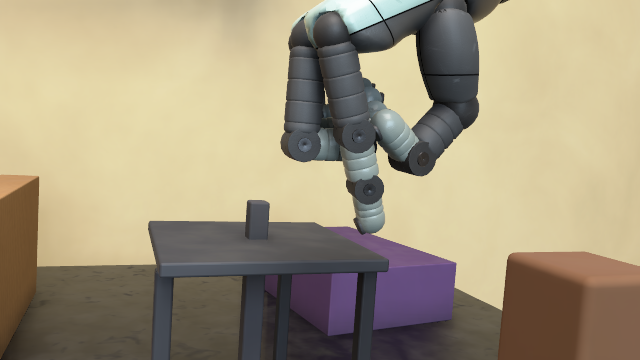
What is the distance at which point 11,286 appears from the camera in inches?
24.44

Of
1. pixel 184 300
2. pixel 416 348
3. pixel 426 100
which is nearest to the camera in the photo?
pixel 416 348

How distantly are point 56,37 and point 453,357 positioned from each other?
0.976 meters

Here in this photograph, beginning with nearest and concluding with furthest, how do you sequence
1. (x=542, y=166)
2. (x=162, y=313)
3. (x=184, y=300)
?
(x=162, y=313) < (x=184, y=300) < (x=542, y=166)

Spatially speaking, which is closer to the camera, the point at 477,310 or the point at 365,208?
the point at 365,208

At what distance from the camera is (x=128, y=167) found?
45.81 inches

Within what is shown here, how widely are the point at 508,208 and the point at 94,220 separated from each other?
110.4cm

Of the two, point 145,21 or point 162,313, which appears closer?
point 162,313

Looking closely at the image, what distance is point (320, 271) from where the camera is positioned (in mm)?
365

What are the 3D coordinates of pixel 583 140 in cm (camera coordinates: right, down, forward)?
(80.0, -12.0, 160.7)

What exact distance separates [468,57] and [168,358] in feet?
0.878

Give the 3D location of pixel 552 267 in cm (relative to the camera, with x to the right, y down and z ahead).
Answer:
(4.7, 1.8, 10.8)

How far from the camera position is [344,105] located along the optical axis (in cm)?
22.8

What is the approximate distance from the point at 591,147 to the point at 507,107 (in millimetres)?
341

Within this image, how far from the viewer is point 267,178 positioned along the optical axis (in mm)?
1275

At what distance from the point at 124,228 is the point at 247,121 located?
366mm

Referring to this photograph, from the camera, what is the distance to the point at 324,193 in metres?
1.330

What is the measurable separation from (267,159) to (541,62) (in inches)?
33.68

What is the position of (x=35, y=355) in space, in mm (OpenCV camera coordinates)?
(-319, 197, 595)

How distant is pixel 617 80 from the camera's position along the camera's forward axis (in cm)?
163.2

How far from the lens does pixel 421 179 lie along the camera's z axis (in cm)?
142.3

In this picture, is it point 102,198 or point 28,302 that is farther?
point 102,198

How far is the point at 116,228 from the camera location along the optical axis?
1.167 metres
